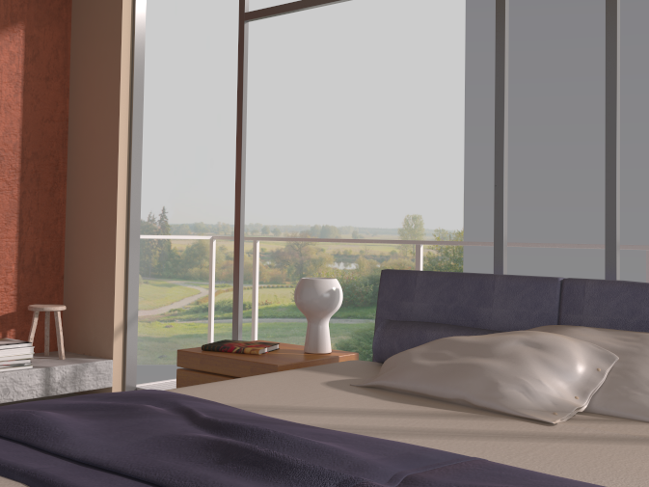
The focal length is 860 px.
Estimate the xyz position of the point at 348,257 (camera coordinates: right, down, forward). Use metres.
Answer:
(0.65, 0.38, 23.25)

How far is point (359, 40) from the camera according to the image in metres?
23.2

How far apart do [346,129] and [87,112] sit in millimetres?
17721

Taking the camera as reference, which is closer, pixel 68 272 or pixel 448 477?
pixel 448 477

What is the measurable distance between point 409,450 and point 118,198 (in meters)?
3.88

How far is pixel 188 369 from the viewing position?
155 inches

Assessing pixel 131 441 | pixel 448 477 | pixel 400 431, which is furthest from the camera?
pixel 400 431

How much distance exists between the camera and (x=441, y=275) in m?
3.65

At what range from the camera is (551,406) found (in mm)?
2643

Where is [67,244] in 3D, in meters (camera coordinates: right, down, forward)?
(-1.80, 0.01, 5.90)

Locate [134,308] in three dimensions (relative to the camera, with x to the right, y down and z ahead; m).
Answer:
(-1.26, 0.43, 5.65)

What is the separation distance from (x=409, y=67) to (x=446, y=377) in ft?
70.4

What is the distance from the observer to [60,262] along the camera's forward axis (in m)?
5.89

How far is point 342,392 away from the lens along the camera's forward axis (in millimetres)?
2964

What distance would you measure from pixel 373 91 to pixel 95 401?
21398 mm

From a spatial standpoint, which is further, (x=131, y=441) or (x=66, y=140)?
(x=66, y=140)

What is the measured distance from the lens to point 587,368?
110 inches

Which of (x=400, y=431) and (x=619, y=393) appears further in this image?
(x=619, y=393)

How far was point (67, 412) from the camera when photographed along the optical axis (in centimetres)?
239

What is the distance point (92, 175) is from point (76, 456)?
402 centimetres

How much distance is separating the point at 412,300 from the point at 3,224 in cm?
311

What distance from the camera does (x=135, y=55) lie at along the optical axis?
5.60 m

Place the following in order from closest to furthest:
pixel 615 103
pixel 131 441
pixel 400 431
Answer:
pixel 131 441 → pixel 400 431 → pixel 615 103
